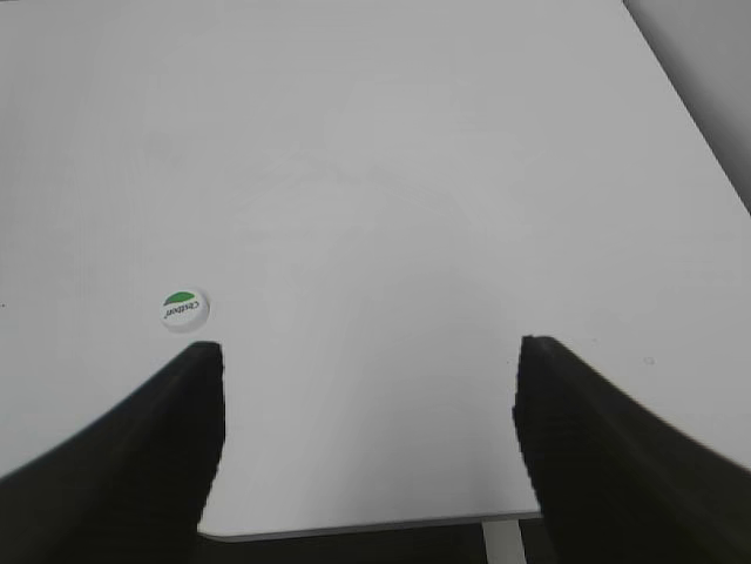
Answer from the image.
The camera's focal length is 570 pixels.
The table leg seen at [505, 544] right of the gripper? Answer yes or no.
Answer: yes
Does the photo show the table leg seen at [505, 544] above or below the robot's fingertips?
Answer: below
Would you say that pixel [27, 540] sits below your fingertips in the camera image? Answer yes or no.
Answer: yes
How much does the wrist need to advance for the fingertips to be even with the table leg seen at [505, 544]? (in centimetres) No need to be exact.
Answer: 14 cm
